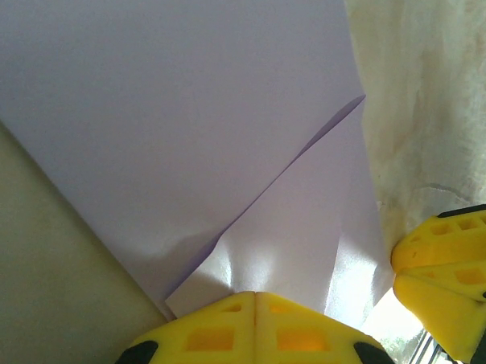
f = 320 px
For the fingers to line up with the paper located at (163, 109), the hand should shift two centimetres to the left.
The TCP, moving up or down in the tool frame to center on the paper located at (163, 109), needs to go six centimetres up.
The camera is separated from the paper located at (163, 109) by seven centimetres.
